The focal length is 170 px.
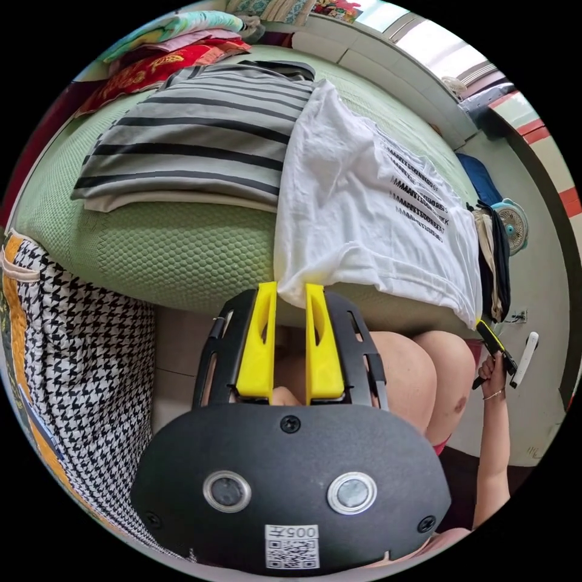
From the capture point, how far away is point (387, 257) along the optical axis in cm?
21.4

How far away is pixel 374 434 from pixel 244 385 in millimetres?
53

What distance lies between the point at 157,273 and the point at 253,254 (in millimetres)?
107

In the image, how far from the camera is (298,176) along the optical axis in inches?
6.08

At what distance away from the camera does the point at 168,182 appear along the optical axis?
11.2 cm

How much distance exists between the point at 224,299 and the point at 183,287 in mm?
47

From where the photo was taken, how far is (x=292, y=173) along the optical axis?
0.151m

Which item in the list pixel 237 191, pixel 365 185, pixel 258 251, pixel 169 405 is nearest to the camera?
pixel 237 191

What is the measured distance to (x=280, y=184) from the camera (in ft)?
0.502

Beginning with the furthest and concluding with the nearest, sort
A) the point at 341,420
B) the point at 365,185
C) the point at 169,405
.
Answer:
the point at 169,405 > the point at 365,185 > the point at 341,420

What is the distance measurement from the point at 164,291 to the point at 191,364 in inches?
19.06

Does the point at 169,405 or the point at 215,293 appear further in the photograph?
the point at 169,405

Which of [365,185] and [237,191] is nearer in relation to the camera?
[237,191]

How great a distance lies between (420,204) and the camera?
0.256 m

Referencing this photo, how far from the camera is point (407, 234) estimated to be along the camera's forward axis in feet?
0.749

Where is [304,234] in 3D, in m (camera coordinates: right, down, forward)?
(0.011, -0.062, 0.168)

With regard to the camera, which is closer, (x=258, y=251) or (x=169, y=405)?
(x=258, y=251)

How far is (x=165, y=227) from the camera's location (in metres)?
0.138

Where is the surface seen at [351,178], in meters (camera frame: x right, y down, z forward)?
(0.083, -0.164, 0.200)

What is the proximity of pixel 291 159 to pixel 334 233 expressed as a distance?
96mm

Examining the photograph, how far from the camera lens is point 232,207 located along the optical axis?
0.158m

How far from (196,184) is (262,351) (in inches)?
6.05

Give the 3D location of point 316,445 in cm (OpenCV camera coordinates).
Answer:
(0.7, 4.8, 4.1)
